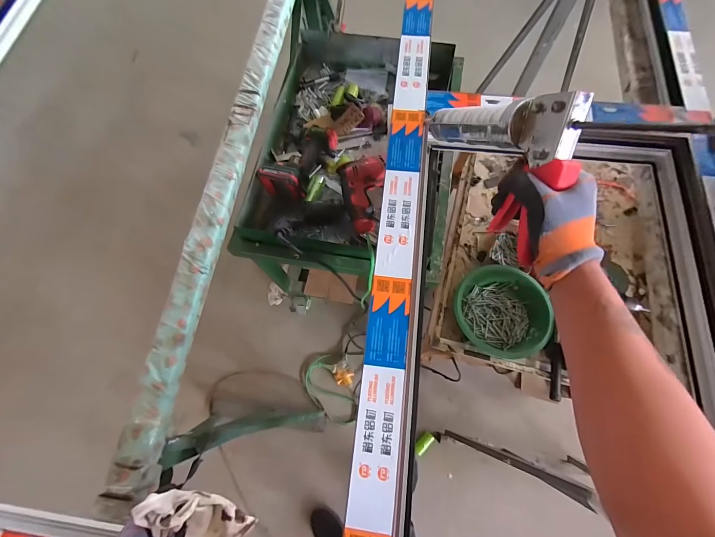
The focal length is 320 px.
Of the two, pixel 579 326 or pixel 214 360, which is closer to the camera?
pixel 579 326

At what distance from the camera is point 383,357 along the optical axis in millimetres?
511

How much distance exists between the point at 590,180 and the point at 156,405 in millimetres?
712

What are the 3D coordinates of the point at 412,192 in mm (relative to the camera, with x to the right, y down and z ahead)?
(106, -145, 605)

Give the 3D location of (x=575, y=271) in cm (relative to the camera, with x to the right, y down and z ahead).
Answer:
(21.1, 0.3, 30.6)

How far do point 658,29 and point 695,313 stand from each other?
0.678 metres

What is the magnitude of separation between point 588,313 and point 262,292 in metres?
1.352

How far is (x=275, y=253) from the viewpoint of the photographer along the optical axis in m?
0.828

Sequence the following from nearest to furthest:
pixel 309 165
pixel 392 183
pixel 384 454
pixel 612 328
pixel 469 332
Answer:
1. pixel 612 328
2. pixel 384 454
3. pixel 392 183
4. pixel 469 332
5. pixel 309 165

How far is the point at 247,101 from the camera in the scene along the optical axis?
0.776m

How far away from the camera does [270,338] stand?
1.497 m

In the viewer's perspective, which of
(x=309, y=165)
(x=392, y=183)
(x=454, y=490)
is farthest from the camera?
(x=454, y=490)

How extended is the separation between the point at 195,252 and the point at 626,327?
684 mm

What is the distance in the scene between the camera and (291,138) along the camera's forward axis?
945 mm

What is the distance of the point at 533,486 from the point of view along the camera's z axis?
1.138 metres

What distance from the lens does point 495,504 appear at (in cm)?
116.5

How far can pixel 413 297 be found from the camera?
538 millimetres

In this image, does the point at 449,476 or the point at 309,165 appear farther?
the point at 449,476

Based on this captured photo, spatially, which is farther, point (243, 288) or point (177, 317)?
point (243, 288)

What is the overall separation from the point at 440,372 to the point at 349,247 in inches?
28.41

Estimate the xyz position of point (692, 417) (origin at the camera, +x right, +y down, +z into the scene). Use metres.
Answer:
(0.263, 0.117, 0.247)

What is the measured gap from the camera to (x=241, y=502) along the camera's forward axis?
1.210m

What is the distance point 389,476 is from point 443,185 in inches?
25.66
